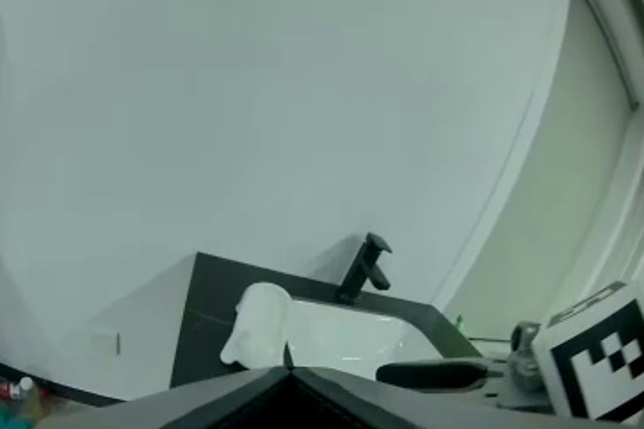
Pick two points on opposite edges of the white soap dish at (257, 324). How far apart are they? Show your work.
Physical span ≈ 8.4 cm
Edge pixels: (234, 319), (288, 333)
Span in pixels = sqrt((288 - 234)^2 + (333 - 319)^2) = 56 px
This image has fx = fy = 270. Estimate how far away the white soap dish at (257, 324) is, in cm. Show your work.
Distance from the camera = focal length * physical span / span in pixels = 270 * 8.4 / 56 = 40.5 cm
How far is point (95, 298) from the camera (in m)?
0.588
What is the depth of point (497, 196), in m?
0.715
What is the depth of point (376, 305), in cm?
69.3
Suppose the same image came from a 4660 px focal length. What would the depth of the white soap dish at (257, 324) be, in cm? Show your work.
Distance from the camera = focal length * physical span / span in pixels = 4660 * 8.4 / 56 = 699.0 cm
